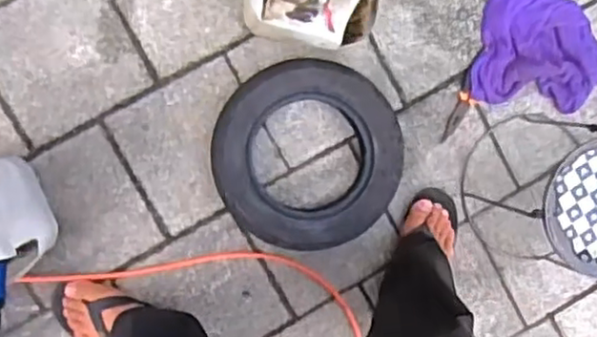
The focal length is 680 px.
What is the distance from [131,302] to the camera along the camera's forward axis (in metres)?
1.21

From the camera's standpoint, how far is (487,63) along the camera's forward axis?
1260 mm

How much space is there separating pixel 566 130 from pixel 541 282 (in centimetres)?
30.2

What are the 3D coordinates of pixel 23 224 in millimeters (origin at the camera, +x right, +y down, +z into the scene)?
(-418, 85, 1047)

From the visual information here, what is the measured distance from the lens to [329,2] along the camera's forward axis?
97.5 cm

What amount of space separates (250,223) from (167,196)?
0.16 metres

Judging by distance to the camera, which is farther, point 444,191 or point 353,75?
point 444,191

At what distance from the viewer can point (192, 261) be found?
124.0 cm

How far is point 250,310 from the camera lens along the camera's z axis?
4.178 ft

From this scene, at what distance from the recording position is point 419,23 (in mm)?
1248

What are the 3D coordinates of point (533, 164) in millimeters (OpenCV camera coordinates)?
(451, -7, 1304)

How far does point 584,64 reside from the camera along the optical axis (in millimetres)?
1266

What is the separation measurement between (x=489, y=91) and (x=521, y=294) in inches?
16.01

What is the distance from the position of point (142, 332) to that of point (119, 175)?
27.3 centimetres

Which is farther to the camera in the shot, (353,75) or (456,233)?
(456,233)

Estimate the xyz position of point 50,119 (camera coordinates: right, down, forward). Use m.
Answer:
(-0.424, -0.083, 1.170)

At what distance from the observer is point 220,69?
1211mm

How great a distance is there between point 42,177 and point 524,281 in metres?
0.92

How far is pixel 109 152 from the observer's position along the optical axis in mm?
1196

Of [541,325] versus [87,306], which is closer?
[87,306]

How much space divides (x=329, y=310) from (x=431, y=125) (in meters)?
0.40
